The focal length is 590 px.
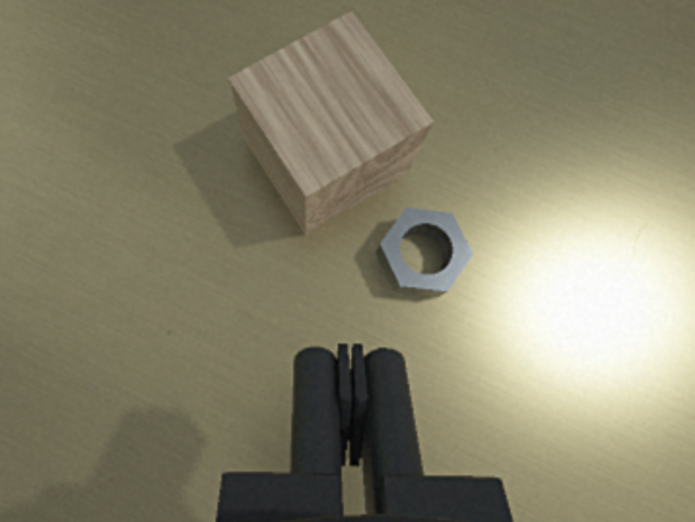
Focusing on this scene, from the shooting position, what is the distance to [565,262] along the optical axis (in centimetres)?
25.8

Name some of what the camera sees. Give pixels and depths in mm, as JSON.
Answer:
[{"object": "nut", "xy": [433, 229], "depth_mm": 245}, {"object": "block", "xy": [329, 121], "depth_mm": 206}]

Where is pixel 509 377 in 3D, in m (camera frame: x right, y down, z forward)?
(0.064, 0.046, 0.246)

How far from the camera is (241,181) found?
25.4 centimetres

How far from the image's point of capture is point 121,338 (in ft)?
0.78

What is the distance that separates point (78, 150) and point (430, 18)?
0.571ft

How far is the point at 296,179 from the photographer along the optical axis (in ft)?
0.66

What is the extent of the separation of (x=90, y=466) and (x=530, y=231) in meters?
0.20

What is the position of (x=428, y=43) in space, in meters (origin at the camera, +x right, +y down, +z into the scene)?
(0.037, -0.103, 0.275)

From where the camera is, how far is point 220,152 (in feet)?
0.84

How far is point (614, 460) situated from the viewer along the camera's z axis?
0.24 m

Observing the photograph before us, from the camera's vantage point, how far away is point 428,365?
245 mm

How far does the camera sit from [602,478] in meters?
0.24
